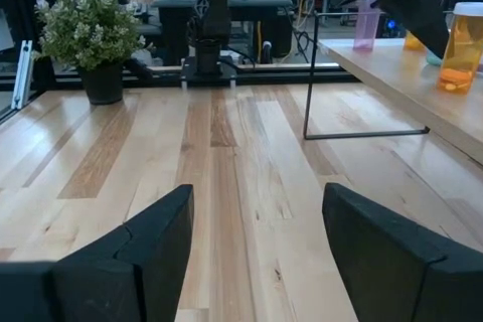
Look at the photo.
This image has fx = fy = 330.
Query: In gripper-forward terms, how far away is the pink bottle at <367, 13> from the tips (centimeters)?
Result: About 29.7 centimeters.
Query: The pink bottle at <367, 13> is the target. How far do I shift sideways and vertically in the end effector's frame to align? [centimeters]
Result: Right by 14.5 centimeters, then up by 6.3 centimeters.
